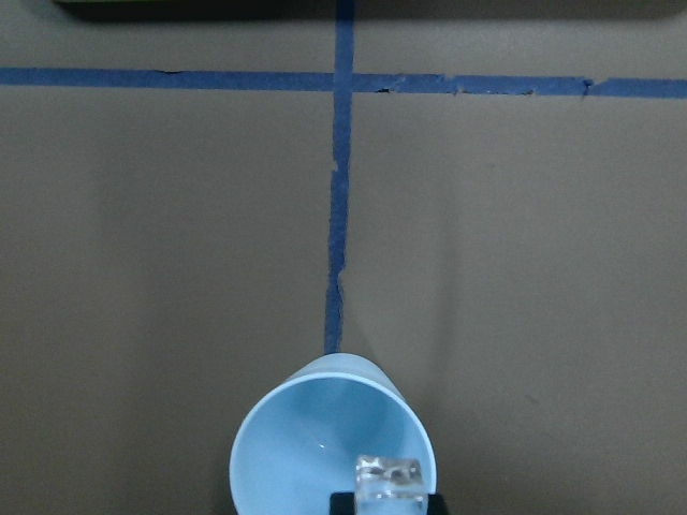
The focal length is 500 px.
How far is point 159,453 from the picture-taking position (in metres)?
0.27

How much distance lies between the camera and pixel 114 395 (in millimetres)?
275

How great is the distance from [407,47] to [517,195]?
0.10 meters

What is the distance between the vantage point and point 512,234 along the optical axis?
0.855 feet

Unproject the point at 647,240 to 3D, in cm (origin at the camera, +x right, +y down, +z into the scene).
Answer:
(15.7, -0.8, 25.7)

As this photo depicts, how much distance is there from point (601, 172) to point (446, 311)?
4.26 inches

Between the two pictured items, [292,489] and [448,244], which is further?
[448,244]

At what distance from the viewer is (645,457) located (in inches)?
10.23

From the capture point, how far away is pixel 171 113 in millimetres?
268

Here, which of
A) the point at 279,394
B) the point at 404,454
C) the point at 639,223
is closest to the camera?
the point at 279,394

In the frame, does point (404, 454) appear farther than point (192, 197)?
No

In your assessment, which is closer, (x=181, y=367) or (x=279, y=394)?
(x=279, y=394)

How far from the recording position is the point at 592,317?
259mm

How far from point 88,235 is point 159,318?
60 millimetres

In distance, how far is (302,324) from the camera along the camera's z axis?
0.878 ft

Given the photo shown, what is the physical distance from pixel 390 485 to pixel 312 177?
165 mm

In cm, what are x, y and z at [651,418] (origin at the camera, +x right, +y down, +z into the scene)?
(16.0, 8.6, 25.9)

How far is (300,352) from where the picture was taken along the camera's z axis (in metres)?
0.27

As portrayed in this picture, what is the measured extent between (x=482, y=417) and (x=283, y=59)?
0.716ft

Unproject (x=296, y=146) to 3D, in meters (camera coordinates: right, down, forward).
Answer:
(-0.026, -0.059, 0.265)

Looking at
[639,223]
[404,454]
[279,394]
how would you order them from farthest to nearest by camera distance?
[639,223] → [404,454] → [279,394]

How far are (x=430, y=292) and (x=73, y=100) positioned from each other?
0.22 m

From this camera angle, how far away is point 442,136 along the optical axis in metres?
0.26
